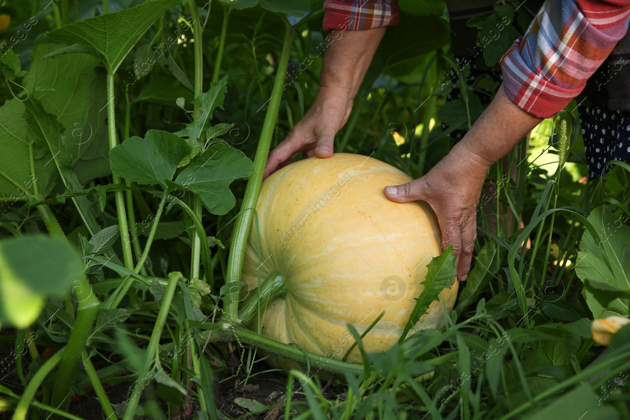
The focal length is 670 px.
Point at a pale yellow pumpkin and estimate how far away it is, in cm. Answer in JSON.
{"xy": [342, 255], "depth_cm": 87.1}
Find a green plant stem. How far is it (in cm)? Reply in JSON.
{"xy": [254, 182], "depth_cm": 95.0}
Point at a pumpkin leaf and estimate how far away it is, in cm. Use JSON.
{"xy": [72, 95], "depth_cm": 99.0}
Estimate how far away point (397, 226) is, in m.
0.887
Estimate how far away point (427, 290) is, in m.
0.825
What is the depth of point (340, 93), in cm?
106.7
